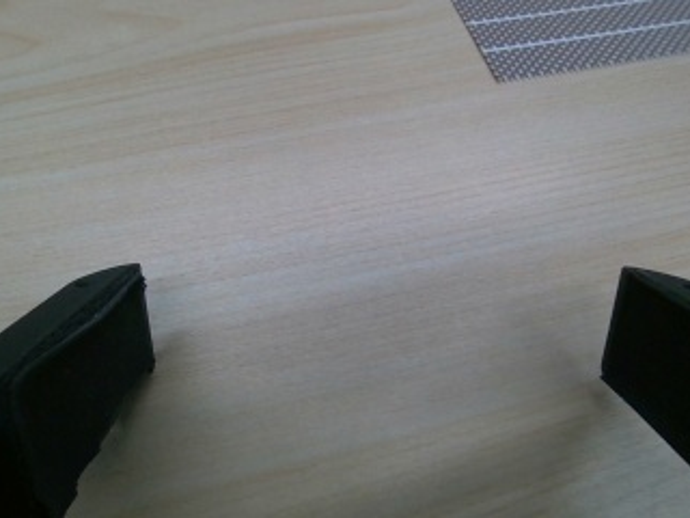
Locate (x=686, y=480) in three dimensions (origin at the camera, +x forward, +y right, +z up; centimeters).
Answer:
(9.2, 6.6, -4.3)

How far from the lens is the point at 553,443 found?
0.09m

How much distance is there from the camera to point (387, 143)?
0.414ft

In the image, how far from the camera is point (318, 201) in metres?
0.12

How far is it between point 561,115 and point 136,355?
0.12m

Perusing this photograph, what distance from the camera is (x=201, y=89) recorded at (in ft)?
0.43

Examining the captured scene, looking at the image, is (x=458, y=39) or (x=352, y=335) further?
(x=458, y=39)

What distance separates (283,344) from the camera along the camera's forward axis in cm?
10.0

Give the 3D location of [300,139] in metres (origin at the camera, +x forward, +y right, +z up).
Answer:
(0.125, -0.012, 0.032)

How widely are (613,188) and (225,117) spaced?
105mm

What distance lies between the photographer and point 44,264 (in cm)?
10.6

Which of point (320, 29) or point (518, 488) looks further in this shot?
point (320, 29)

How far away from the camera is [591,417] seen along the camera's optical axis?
9.7 cm

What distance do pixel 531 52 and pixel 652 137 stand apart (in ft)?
0.14

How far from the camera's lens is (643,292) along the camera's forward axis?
0.08 m

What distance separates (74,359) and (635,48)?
0.568 feet

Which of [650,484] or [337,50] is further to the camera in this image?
[337,50]

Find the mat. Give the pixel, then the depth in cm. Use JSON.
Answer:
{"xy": [632, 33], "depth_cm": 15.1}
